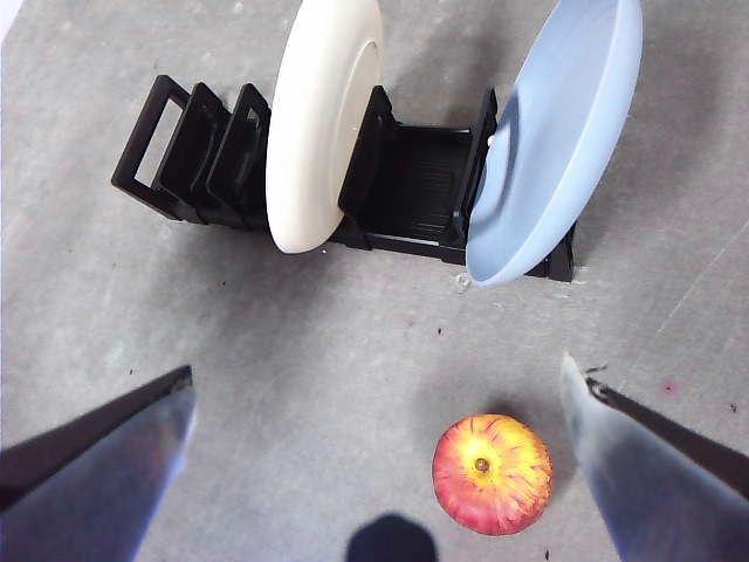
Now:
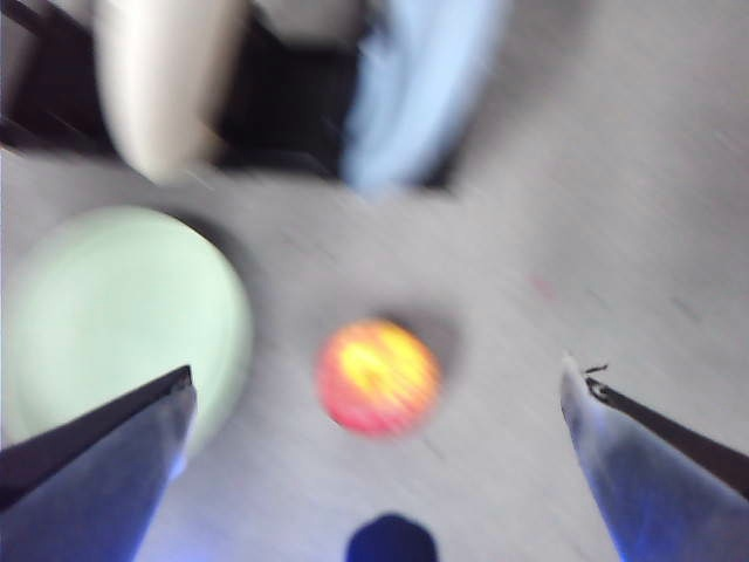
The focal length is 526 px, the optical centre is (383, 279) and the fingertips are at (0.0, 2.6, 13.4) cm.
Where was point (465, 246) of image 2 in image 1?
[584, 338]
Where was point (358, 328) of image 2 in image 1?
[472, 414]
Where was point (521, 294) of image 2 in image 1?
[645, 394]
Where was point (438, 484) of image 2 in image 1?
out of view
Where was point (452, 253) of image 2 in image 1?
[571, 345]
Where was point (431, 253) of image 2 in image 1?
[549, 344]
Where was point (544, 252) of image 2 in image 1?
[671, 351]
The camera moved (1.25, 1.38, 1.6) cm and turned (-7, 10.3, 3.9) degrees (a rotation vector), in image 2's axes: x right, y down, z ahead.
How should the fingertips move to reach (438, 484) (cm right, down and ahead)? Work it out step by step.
Same point in image 1: out of view, so can't triangulate
Depth by eye ~ 34.9 cm
Right of the camera = (x - centre x) * depth / focal length = (438 - 383) * 34.9 / 526 = 3.6 cm
Down from the camera = (y - centre y) * depth / focal length = (484 - 279) * 34.9 / 526 = 13.6 cm
Offset = (right, down, depth) - fingertips = (3.6, 13.6, 34.9) - (0.0, 2.6, 13.4) = (3.6, 11.0, 21.5) cm
Between the fingers? no
